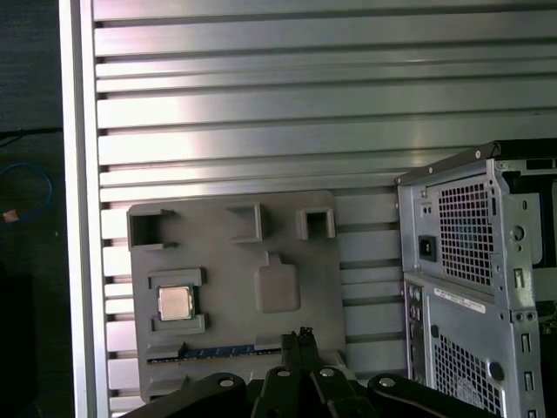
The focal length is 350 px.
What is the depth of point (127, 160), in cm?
37.0
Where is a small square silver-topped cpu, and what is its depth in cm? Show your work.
Pixel: (175, 300)
Opposite edges: (175, 286), (175, 320)
Span in the image = 320 - 286 = 34 px
Physical span ≈ 3.3 cm
Distance = focal length · physical span / span in the image = 350 · 3.3 / 34 = 34.0 cm
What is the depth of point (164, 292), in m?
0.346
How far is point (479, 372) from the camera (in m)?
0.239
